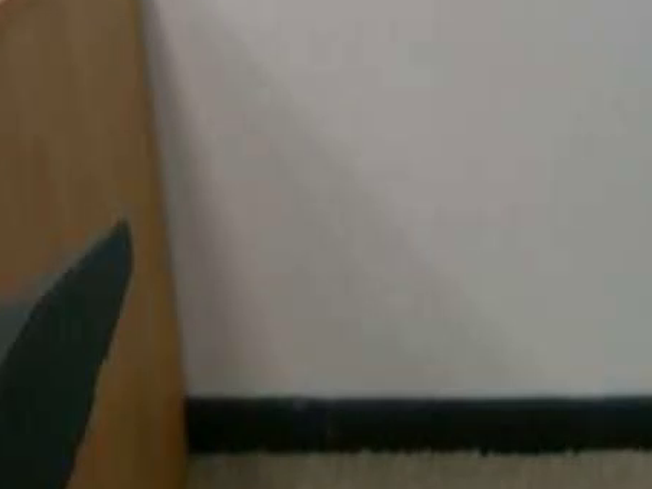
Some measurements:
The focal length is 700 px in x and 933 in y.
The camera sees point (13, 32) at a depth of forty-three centimetres.
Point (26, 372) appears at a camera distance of ten centimetres.
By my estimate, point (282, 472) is seventy-nine centimetres from the camera.
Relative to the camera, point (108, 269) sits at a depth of twelve centimetres.
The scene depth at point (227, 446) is eighty-one centimetres.
